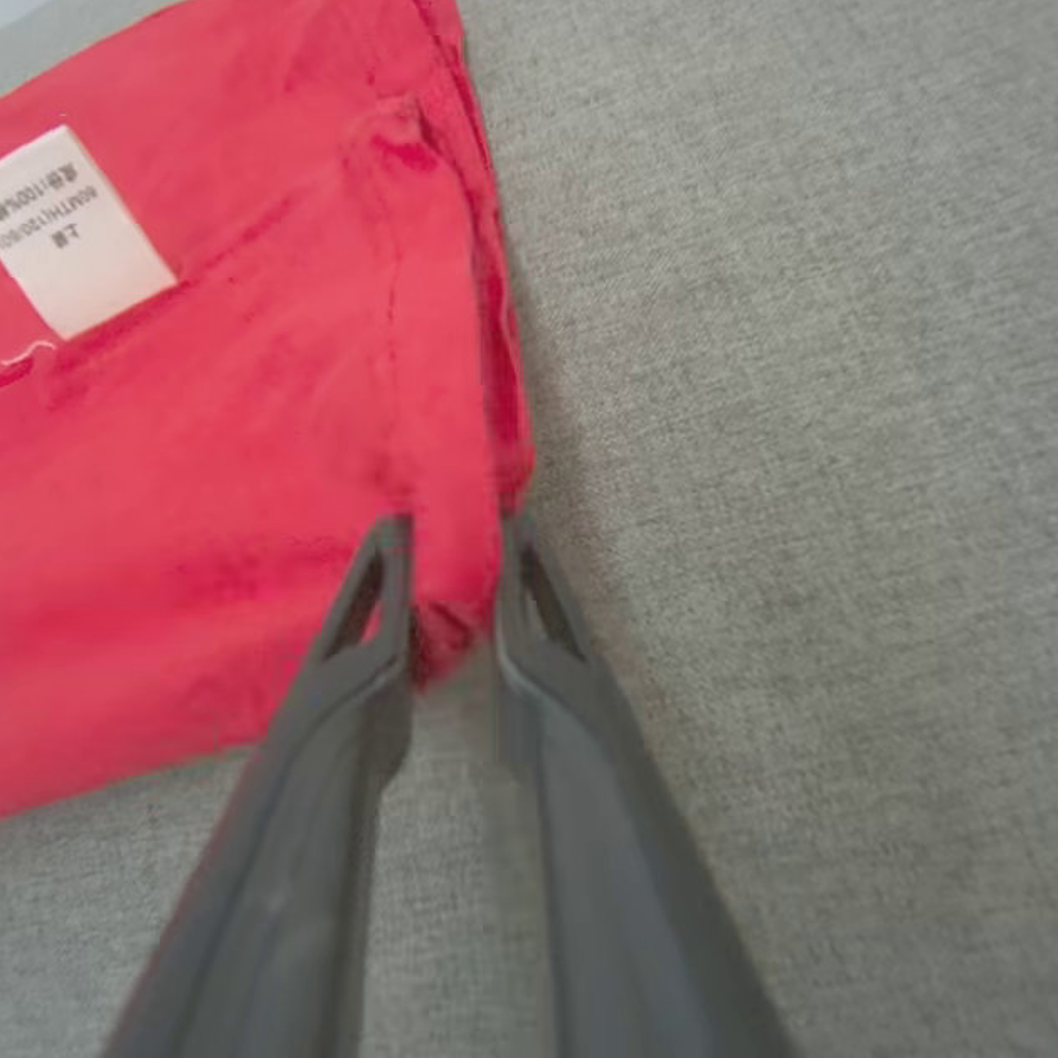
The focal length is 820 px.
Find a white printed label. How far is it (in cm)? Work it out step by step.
Pixel: (37, 197)
Edge pixels: (10, 273), (119, 197)
Size in the image = √((119 − 10)² + (273 − 197)²) = 133 px
Physical size ≈ 2.5 cm
Distance = focal length × physical size / size in the image = 820 × 2.5 / 133 = 15.4 cm
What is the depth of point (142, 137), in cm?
20.8
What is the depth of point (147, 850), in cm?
13.7
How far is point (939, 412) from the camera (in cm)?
11.7
